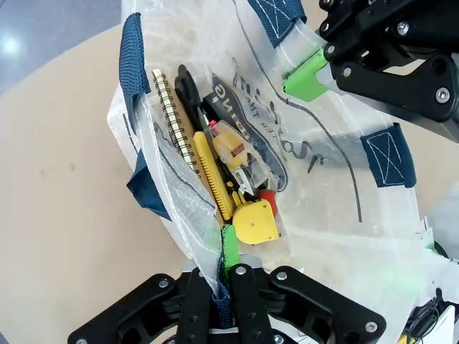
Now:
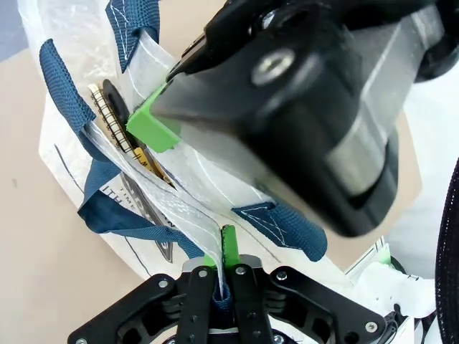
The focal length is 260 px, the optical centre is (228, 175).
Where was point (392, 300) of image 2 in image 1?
[434, 284]
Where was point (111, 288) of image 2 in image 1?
[165, 261]
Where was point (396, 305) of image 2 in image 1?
[438, 290]
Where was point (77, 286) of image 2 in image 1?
[132, 260]
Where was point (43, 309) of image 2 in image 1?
[96, 284]
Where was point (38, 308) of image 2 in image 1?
[91, 283]
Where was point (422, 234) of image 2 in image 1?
out of view
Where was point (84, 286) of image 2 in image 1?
[139, 260]
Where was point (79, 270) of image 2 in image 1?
[135, 245]
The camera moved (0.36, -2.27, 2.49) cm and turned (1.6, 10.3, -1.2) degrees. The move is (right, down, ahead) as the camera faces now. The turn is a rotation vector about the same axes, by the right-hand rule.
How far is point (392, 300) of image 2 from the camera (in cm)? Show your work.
Match in image 1: (434, 284)
Lens distortion: too large to triangulate
Depth ≈ 54.9 cm
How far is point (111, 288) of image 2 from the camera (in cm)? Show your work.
Match in image 1: (165, 261)
Lens distortion: too large to triangulate
Depth ≈ 32.1 cm
